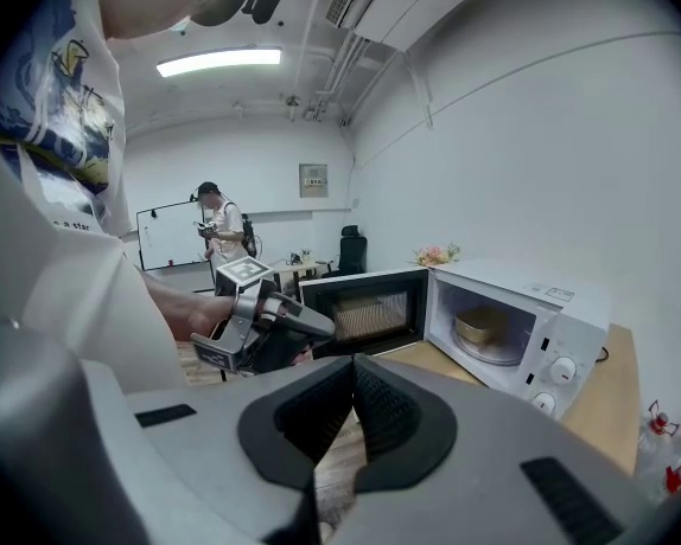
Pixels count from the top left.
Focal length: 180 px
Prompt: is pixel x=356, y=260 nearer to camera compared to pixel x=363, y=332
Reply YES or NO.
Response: NO.

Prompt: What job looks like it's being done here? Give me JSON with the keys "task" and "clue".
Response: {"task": "putting a container into a microwave or taking it out", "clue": "the microwave door is open with a container inside, and handheld grippers are nearby"}

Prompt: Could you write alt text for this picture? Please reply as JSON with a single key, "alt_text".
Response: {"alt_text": "Wide-angle view over a gripper's closed jaws toward an open white microwave in a white-walled room, with a person in a black cap standing in the background."}

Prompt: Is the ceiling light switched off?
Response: No, the long ceiling light is glowing.

